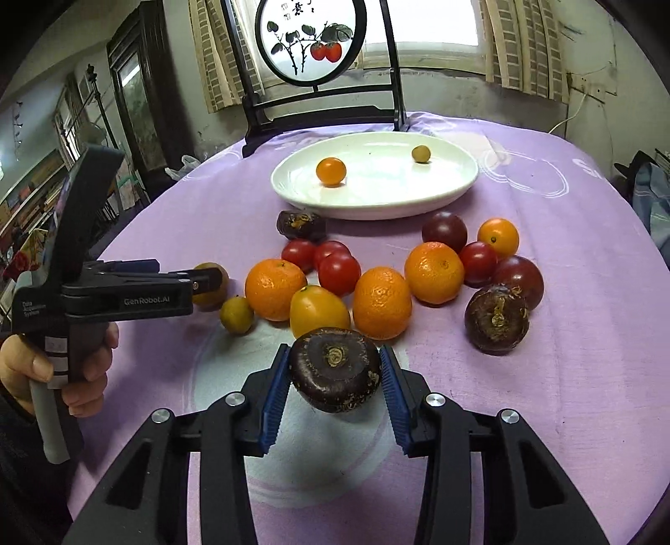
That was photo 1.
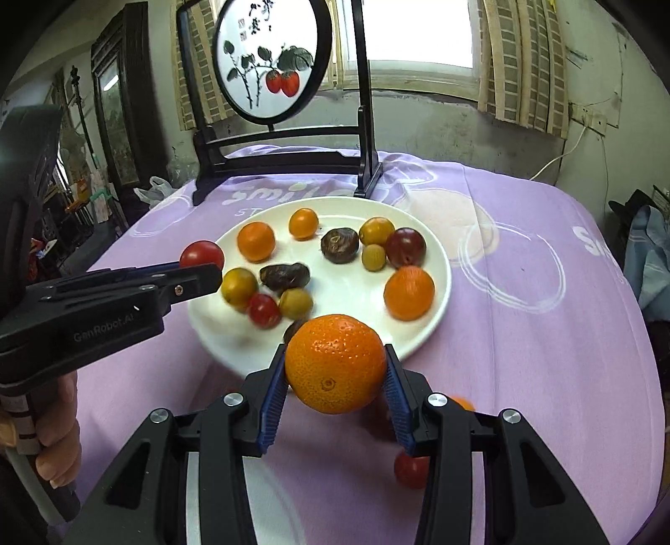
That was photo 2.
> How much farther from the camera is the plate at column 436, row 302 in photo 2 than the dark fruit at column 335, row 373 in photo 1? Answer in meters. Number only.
0.096
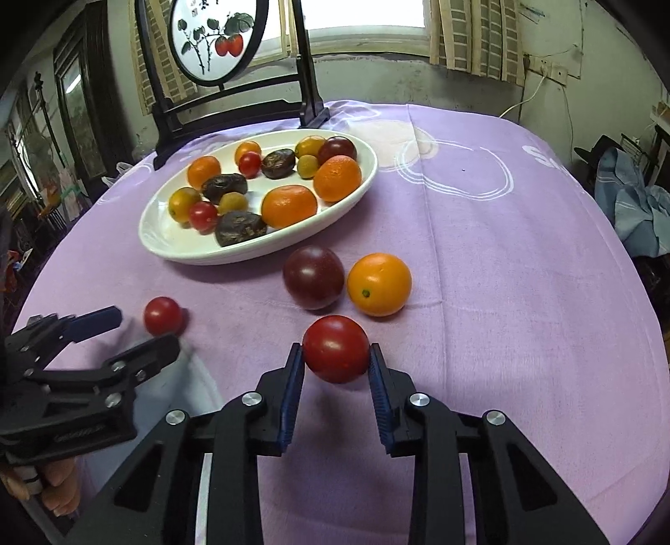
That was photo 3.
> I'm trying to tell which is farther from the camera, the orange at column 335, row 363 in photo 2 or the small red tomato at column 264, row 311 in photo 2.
small red tomato
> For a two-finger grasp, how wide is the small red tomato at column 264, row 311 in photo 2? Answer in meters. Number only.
0.032
